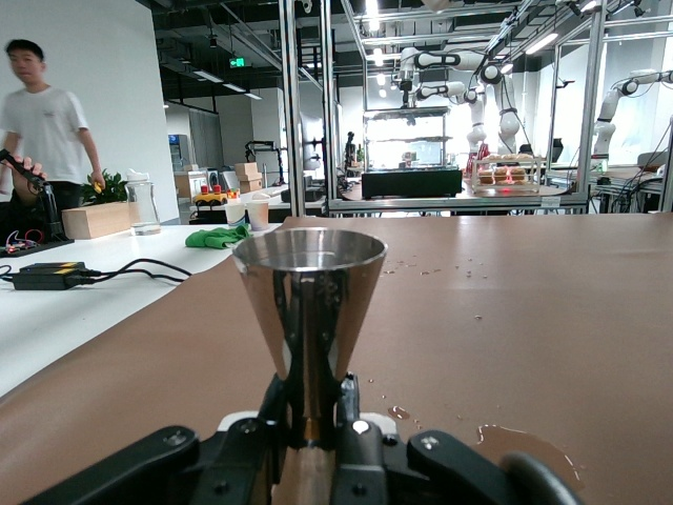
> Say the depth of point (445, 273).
about 71.5 centimeters
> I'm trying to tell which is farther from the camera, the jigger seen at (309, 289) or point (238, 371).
point (238, 371)
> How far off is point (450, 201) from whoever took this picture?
about 191.5 centimeters
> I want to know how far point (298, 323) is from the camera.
about 11.2 centimeters
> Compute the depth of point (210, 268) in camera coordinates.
about 82.0 centimeters
